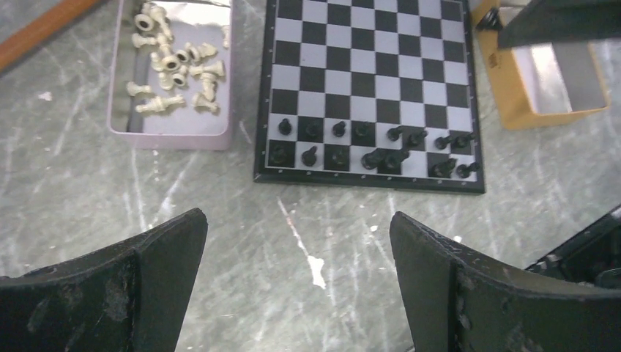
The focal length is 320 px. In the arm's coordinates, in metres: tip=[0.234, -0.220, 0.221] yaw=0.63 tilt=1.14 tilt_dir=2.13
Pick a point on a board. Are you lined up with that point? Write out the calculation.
Board: at (367, 70)
Spot straight below the gripper: (273, 239)
Gap right in the picture: about 0.108 m
Gap up in the picture: about 0.209 m
Picture right, in the arm's axes = (cos(yaw), sin(yaw)) = (cos(0.63), sin(0.63)) = (0.808, 0.589)
Picture up, in the arm's axes = (-sin(yaw), cos(yaw)) = (-0.589, 0.808)
Move = gap right * picture right + gap up * picture up = 0.108 * (0.808, 0.589) + 0.209 * (-0.589, 0.808) = (-0.036, 0.232) m
Goal = tip + move = (0.234, -0.220) + (-0.036, 0.232) = (0.198, 0.012) m
Distance to move = sqrt((-0.036)^2 + 0.232^2) = 0.235 m
Lined up (within 0.02 m)? 0.235 >= 0.02, so no
